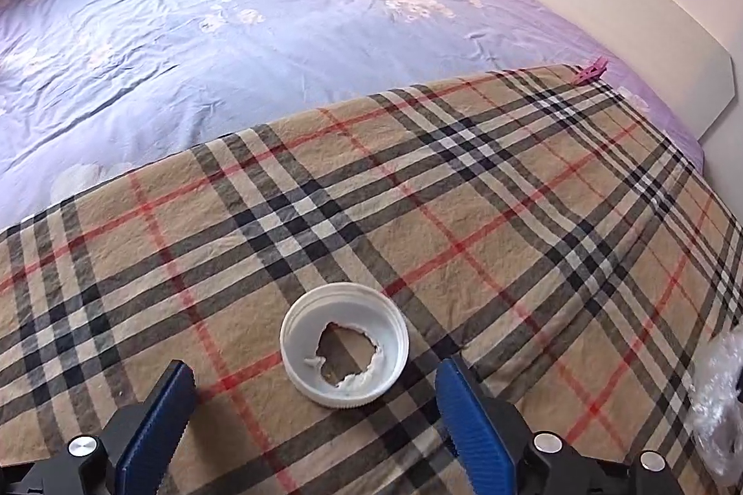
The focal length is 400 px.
Input: With a gradient filter shading the lower part of the frame, which of the pink clothespin or the torn white lid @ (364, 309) receives heavier shading?
Output: the torn white lid
Input: If the robot grabbed at the view's centre and missed the pink clothespin, on which side of the pink clothespin did that attempt land, left or right?
Output: left
Input: Suppose someone rolled the pink clothespin directly at the torn white lid. Would it head toward the left or right of the photo?
Output: left
Input: Imagine walking toward the camera from a point far beyond both objects along its line of sight. Which would you reach second, the torn white lid or the pink clothespin?
Output: the torn white lid
